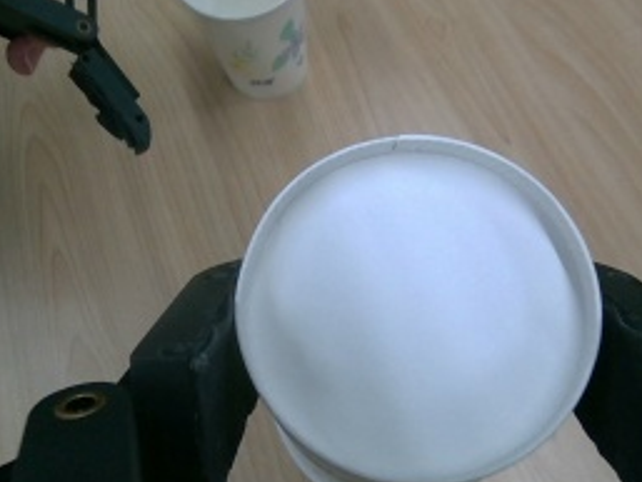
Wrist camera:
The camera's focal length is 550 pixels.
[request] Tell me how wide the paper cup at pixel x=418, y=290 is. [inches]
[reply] 2.1 inches.
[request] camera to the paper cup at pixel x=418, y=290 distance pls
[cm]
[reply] 7.9 centimeters.
